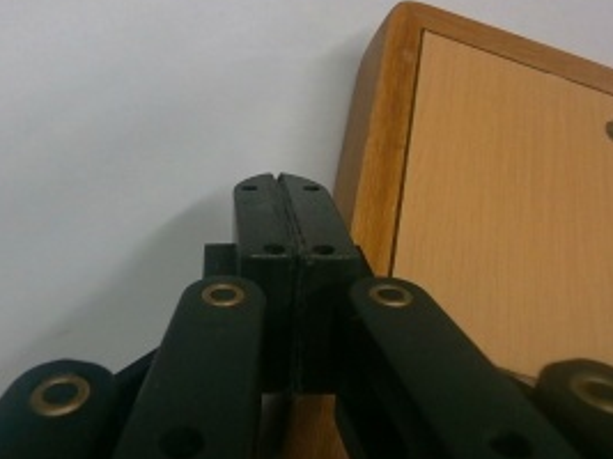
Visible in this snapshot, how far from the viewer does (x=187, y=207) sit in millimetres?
113

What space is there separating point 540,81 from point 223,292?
9.5cm

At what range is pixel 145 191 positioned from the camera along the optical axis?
0.111 m

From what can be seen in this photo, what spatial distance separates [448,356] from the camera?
64mm

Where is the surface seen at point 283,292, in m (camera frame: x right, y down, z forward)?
(-0.004, 0.010, 0.080)

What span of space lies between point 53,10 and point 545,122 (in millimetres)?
123

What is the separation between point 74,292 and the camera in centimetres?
9.8

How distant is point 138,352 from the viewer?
9.8 cm

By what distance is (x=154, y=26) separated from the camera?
130 millimetres

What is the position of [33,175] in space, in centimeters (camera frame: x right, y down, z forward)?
(-6.1, -1.2, 10.5)

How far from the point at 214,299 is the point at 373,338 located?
0.076 feet

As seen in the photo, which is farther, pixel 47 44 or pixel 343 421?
pixel 47 44

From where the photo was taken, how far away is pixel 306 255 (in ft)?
0.259

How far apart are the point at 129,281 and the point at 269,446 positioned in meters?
0.044

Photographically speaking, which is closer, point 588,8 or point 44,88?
point 44,88

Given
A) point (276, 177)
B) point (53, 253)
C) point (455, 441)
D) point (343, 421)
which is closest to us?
point (455, 441)

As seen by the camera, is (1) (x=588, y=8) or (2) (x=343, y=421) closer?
(2) (x=343, y=421)

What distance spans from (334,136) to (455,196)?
0.039 m

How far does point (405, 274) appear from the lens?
0.098 metres

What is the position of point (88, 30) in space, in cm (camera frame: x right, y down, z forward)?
(-5.6, -5.1, 12.3)

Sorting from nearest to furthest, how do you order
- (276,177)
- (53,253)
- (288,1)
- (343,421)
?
1. (343,421)
2. (53,253)
3. (276,177)
4. (288,1)

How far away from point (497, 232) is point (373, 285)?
0.134ft

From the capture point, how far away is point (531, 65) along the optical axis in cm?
12.6
